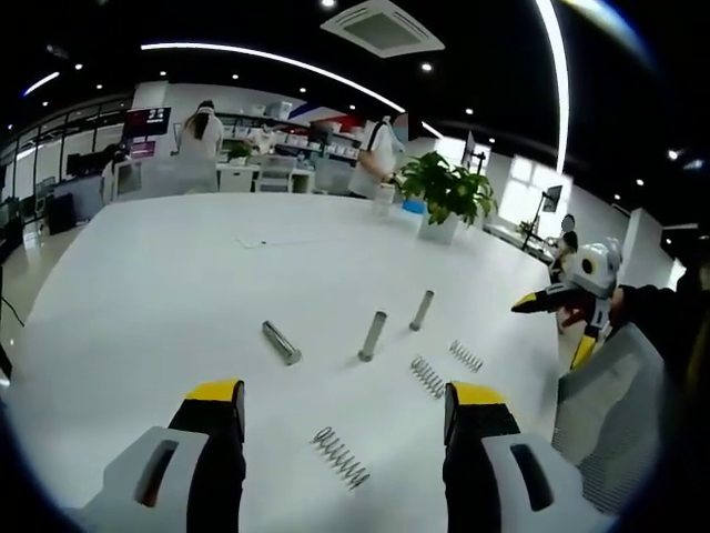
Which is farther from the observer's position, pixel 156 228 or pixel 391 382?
pixel 156 228

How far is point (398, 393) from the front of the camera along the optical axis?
0.206 metres

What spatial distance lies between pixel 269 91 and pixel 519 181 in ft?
19.249

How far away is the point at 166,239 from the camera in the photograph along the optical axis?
380 mm

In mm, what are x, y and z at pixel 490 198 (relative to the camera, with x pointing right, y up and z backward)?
(520, 286, -720)

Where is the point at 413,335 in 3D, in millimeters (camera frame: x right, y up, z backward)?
(83, -80, -296)

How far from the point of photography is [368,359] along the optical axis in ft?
0.788

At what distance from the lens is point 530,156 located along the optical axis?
350.9 centimetres

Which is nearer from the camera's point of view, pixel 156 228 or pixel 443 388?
pixel 443 388

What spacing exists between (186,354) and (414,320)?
279 millimetres

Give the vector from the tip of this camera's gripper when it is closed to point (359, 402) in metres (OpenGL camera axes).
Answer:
(0.005, -0.056, -0.074)

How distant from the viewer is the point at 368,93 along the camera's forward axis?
146.32 inches

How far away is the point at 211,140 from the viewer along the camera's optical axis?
1620 mm

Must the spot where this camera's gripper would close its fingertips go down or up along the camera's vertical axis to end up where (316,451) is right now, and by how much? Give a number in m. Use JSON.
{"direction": "down", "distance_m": 0.073}

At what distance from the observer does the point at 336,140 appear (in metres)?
4.856

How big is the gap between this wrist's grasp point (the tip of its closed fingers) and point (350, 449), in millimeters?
81

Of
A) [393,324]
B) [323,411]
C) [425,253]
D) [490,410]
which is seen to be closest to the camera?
[490,410]

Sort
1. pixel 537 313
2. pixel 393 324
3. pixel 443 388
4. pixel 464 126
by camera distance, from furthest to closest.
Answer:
pixel 464 126 → pixel 537 313 → pixel 393 324 → pixel 443 388

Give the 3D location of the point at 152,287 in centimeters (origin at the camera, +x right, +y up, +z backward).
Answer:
(-27.9, -1.6, -24.4)

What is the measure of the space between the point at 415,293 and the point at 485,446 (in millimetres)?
364

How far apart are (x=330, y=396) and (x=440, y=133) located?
20.872 feet

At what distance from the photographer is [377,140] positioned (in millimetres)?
1315

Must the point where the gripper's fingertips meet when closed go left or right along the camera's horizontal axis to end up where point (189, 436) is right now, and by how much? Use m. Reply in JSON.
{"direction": "left", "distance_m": 0.058}

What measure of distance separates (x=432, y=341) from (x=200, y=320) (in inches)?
11.49

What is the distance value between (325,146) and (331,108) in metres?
2.051

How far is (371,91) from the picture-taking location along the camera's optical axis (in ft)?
11.890

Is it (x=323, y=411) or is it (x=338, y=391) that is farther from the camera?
(x=338, y=391)
